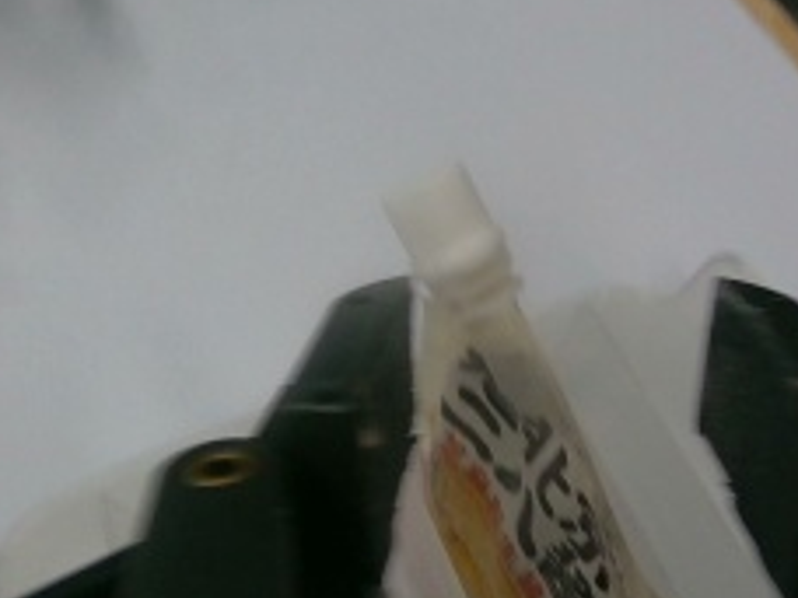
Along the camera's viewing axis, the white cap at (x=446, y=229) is 13 cm out.
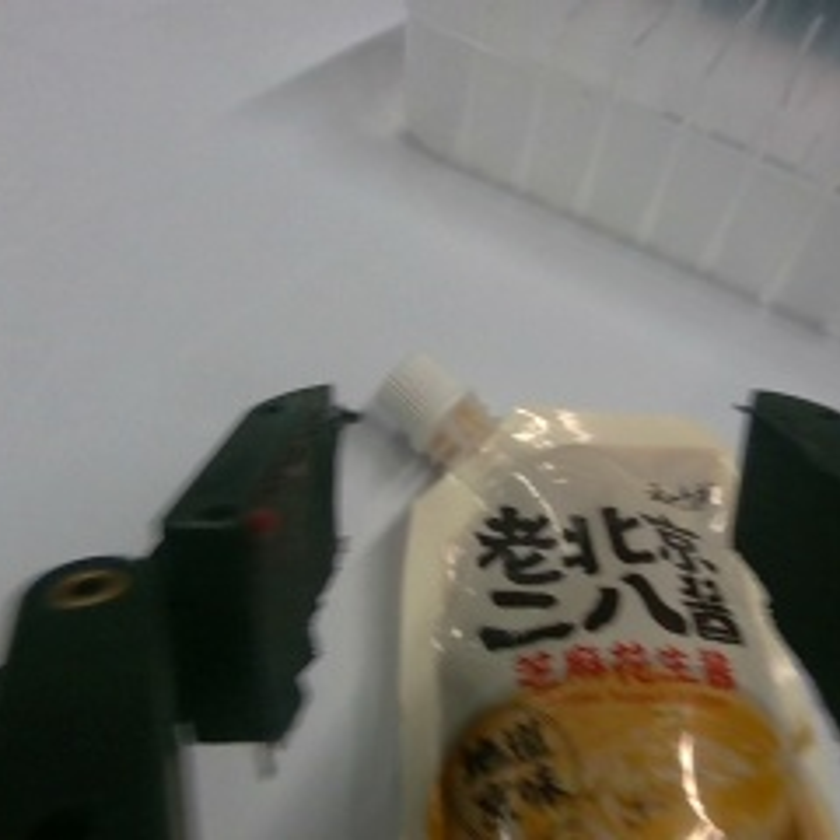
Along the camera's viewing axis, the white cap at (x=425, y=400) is 18 cm out.
